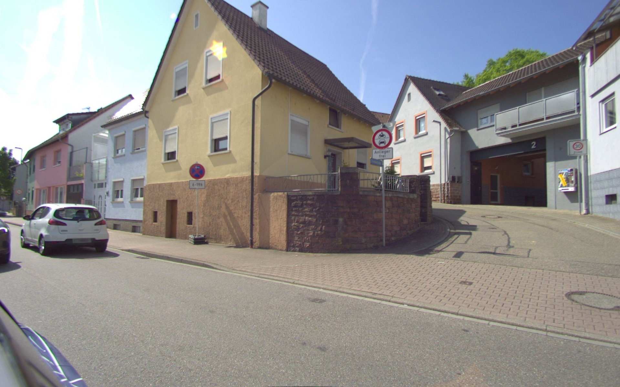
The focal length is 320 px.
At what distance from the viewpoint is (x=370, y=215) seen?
29.0 ft

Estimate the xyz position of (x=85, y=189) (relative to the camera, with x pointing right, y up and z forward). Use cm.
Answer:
(-1413, 16, 2071)

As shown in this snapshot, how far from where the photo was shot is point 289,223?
956 centimetres

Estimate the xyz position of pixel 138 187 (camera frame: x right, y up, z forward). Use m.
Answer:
(-8.81, 0.26, 16.96)

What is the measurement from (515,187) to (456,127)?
642cm

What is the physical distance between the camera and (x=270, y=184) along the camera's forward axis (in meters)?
10.9

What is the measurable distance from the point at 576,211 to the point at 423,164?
9852mm

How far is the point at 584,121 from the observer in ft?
47.0

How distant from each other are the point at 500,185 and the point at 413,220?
50.7 ft

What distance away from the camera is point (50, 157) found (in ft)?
84.6

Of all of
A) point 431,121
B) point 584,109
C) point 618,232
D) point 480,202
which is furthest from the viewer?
point 431,121

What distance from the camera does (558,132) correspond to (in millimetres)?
15405

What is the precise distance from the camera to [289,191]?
456 inches

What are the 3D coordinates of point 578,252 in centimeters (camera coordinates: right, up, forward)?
(618, -132, 729)

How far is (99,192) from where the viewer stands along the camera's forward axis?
2048cm

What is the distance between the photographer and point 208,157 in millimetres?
12328

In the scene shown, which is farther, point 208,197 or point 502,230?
point 208,197

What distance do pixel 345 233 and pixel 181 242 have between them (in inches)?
289

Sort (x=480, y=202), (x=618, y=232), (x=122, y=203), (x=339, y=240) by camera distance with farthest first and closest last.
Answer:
(x=480, y=202) > (x=122, y=203) > (x=618, y=232) > (x=339, y=240)

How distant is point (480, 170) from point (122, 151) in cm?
2218

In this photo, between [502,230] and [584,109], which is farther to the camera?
[584,109]

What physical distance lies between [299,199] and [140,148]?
11.7m

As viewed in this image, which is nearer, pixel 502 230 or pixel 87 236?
pixel 87 236
